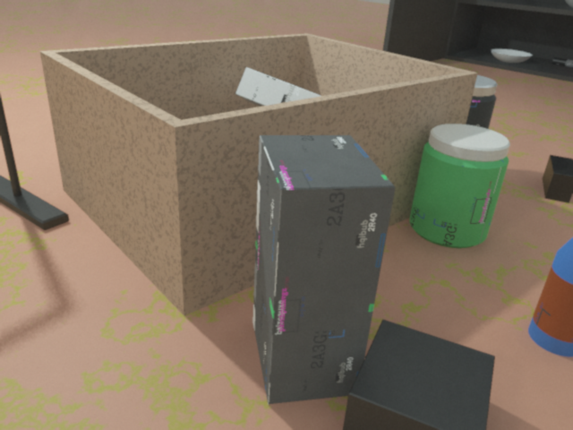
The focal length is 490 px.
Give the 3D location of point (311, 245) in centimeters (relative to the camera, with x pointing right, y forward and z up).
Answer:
(1.5, 29.2, -1.8)

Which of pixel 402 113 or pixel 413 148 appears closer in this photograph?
pixel 402 113

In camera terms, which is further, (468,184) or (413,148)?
(413,148)

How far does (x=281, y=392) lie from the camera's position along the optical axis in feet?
1.139

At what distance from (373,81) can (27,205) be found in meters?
0.470

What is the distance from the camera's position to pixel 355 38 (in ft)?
6.205

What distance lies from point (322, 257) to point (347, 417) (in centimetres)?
10.9

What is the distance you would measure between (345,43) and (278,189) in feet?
1.667

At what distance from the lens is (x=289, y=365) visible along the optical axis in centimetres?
33.6

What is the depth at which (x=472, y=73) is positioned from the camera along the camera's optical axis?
1.911ft

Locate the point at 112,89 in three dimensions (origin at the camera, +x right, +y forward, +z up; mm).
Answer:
(-150, 427, 109)

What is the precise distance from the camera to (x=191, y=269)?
413mm

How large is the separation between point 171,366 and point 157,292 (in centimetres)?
9.6

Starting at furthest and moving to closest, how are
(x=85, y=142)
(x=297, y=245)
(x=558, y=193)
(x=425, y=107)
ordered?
(x=558, y=193) → (x=425, y=107) → (x=85, y=142) → (x=297, y=245)

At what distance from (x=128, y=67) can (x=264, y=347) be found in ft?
1.347

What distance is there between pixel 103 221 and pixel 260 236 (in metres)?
0.251

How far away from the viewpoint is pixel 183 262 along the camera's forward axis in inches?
15.93

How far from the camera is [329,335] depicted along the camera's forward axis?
1.080 feet

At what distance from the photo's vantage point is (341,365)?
345 millimetres

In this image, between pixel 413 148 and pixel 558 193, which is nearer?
pixel 413 148

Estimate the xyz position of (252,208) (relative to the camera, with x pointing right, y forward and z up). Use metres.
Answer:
(-0.029, 0.431, 0.006)

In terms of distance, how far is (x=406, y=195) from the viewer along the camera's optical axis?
23.28 inches

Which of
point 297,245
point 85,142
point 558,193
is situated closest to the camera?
point 297,245
